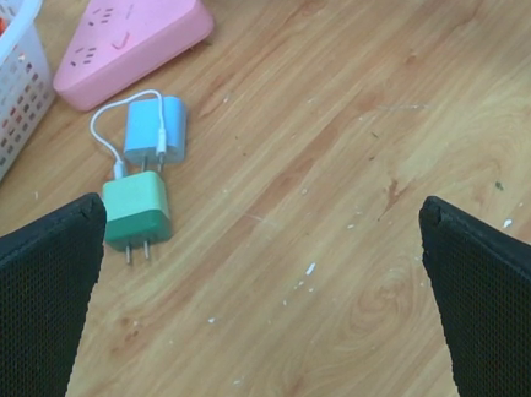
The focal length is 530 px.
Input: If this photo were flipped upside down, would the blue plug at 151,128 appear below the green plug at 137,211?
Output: yes
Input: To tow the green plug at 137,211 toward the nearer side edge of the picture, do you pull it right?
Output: no
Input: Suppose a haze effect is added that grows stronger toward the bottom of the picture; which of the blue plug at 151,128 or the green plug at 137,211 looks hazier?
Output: the green plug
